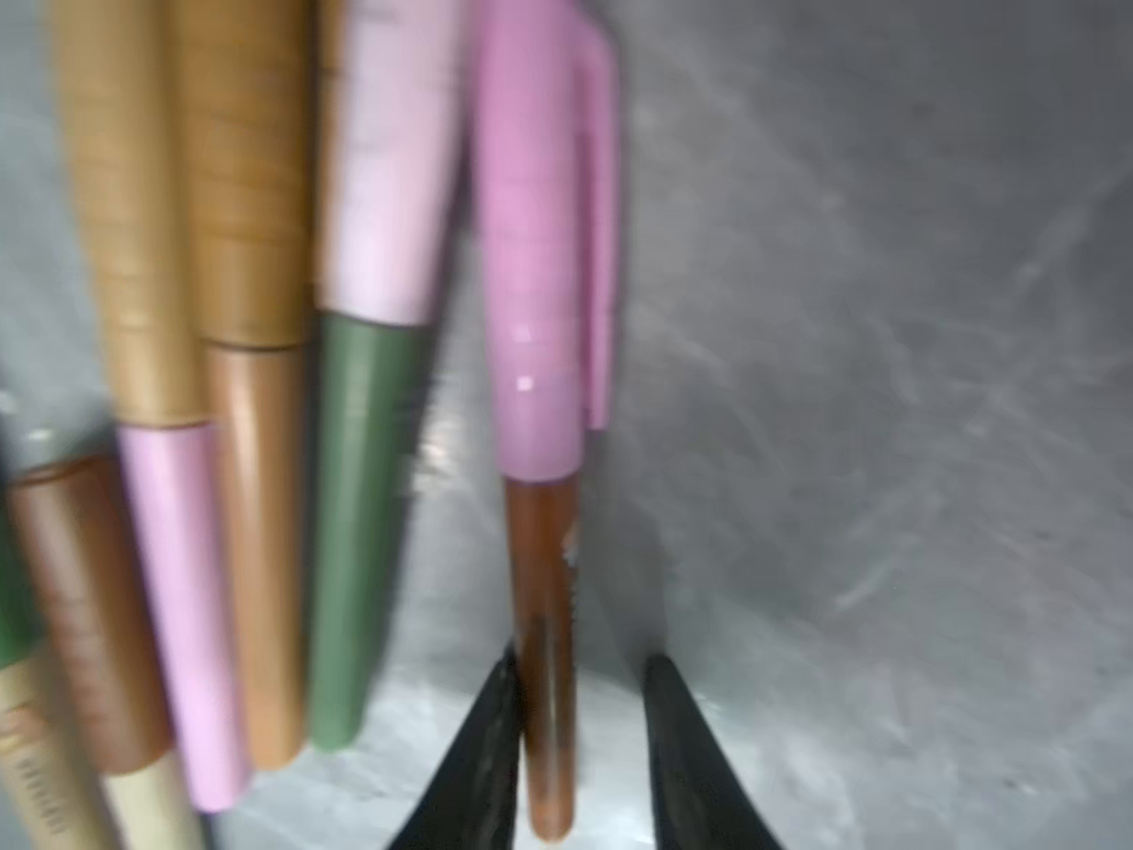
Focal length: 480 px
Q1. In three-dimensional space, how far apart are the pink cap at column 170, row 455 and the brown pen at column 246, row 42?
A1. 5.1 centimetres

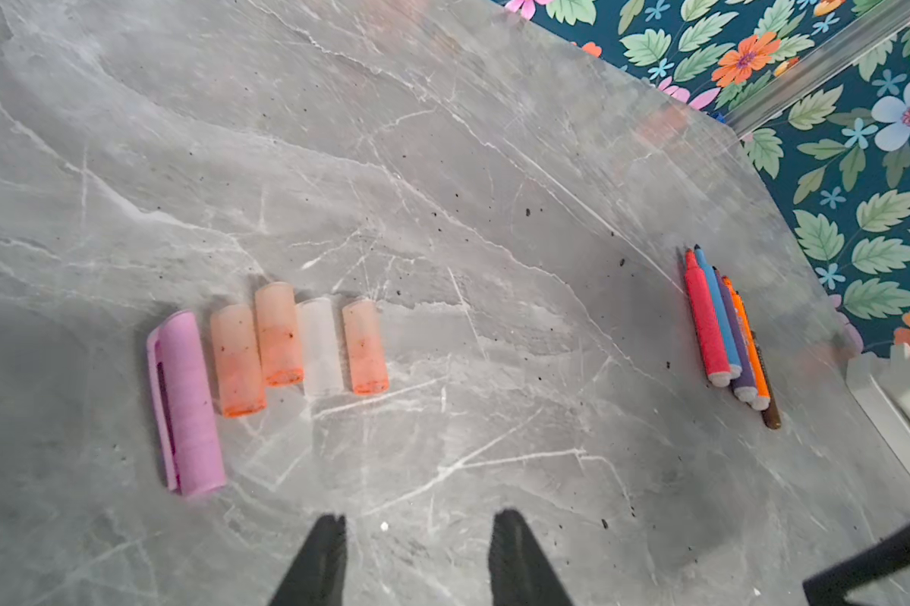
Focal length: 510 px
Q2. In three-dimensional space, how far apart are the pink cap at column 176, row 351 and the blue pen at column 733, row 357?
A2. 39.5 centimetres

